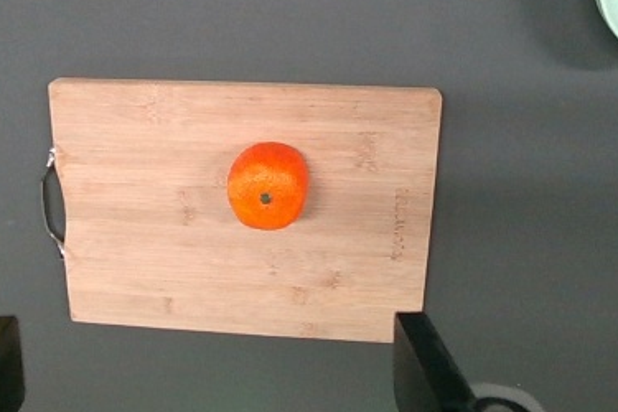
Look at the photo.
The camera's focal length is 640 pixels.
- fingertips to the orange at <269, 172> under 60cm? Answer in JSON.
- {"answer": true}
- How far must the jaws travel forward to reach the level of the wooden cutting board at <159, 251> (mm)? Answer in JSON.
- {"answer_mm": 411}
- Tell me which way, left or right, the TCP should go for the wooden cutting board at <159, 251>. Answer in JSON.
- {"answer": "left"}
